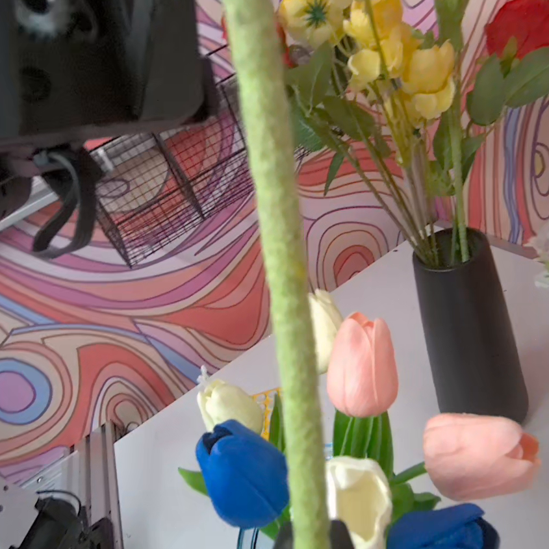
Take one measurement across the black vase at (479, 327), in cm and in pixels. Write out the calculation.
Real span ~ 8.4 cm
Edges: (425, 339), (510, 321)
Span in pixels = sqrt((510 - 425)**2 + (339 - 321)**2) = 87 px
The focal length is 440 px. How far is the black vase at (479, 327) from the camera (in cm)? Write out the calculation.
Distance = focal length * real span / span in pixels = 440 * 8.4 / 87 = 42.5 cm
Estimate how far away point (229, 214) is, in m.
0.760
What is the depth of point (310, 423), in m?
0.070
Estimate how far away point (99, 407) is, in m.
0.772
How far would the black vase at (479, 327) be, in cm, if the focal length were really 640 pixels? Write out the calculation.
Distance = focal length * real span / span in pixels = 640 * 8.4 / 87 = 61.8 cm
